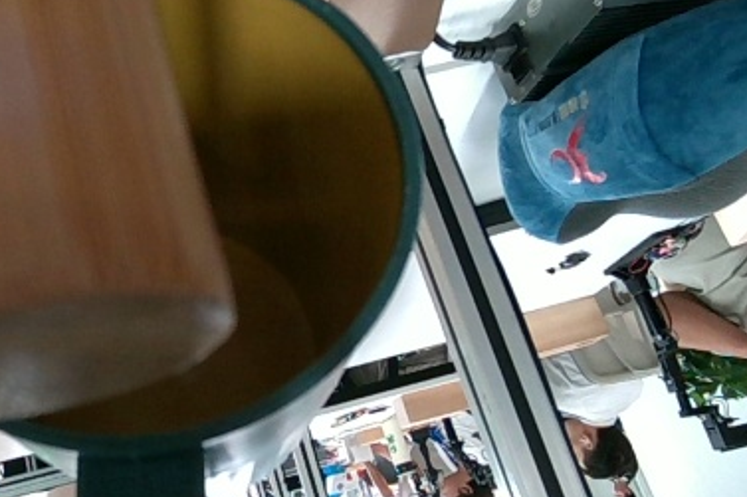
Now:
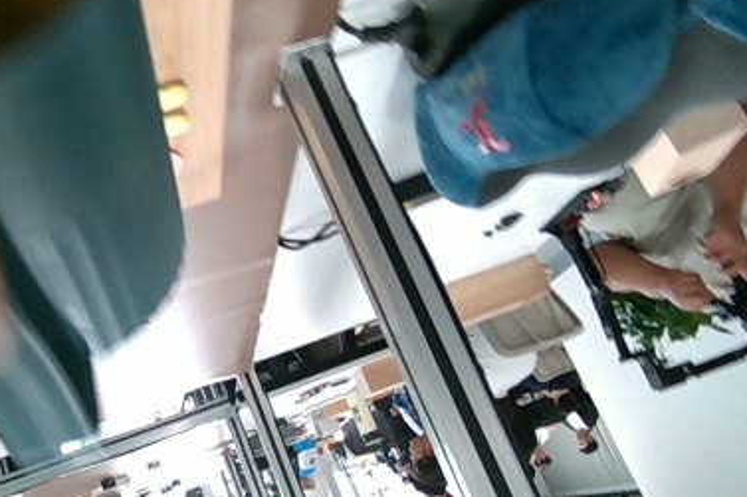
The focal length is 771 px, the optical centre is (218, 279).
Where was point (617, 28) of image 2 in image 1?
[742, 59]
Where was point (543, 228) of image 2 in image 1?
[609, 270]
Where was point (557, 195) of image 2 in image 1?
[632, 235]
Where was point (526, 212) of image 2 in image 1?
[593, 252]
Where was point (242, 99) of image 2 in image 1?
hidden
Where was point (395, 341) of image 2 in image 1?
[468, 374]
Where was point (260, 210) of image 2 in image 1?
hidden
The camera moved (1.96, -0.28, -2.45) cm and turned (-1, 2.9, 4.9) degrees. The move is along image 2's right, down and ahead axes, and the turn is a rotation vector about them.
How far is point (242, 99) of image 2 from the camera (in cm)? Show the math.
In image 1: hidden, so can't triangulate
Depth by eye ≈ 63.8 cm
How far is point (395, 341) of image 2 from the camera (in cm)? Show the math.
In image 1: (468, 374)
Lens distortion: small
With the camera's turn undone = (468, 374) rotated by (1, -2.9, -4.9) degrees = (432, 339)
Shift in x = 432 - 395 = 37 px
Pixels from centre = 432 - 218 = 214 px
Depth = (focal length × move right - pixels from centre × move ahead) / shift = (771 × 1.96 - 214 × (-2.45)) / 37 = (1511.16 - (-524.3)) / 37 = 2035.46 / 37 = 55.0 cm
